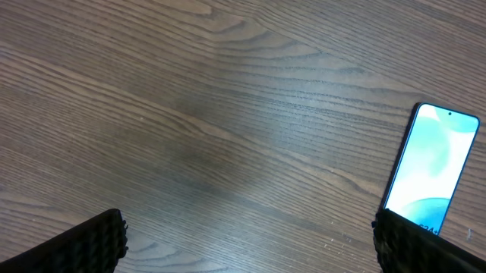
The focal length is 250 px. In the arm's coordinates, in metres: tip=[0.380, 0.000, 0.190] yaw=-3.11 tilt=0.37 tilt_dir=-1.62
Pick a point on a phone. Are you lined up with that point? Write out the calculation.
Phone: pixel (443, 128)
Where the gripper would land: (237, 151)
Error right in the picture ≈ 0.237 m
Error up in the picture ≈ 0.030 m
Picture right, in the arm's axes = (cos(yaw), sin(yaw)) = (cos(-3.11), sin(-3.11)) = (-1.000, -0.032)
Picture up, in the arm's axes = (-sin(yaw), cos(yaw)) = (0.032, -1.000)
Move = error right · picture right + error up · picture up = 0.237 · (-1.000, -0.032) + 0.030 · (0.032, -1.000) = (-0.236, -0.038) m
New position = tip + move = (0.380, 0.000) + (-0.236, -0.038) = (0.144, -0.038) m
Distance to move = √((-0.236)² + (-0.038)²) = 0.239 m
Lined up (within 0.02 m)? 0.239 ≥ 0.02, so no
